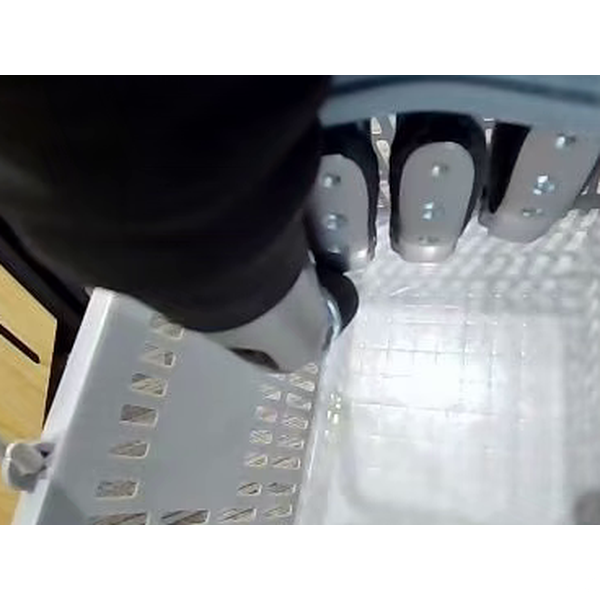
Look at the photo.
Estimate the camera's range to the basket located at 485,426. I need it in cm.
33.5
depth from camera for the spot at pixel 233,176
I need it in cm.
5.8
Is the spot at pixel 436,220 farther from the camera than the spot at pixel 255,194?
yes
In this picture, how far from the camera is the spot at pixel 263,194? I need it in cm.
6.3
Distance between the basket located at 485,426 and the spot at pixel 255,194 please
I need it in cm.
32.0
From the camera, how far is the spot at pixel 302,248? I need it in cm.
8.1
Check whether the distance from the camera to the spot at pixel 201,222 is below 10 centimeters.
yes
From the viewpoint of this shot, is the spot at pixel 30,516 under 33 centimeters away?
yes
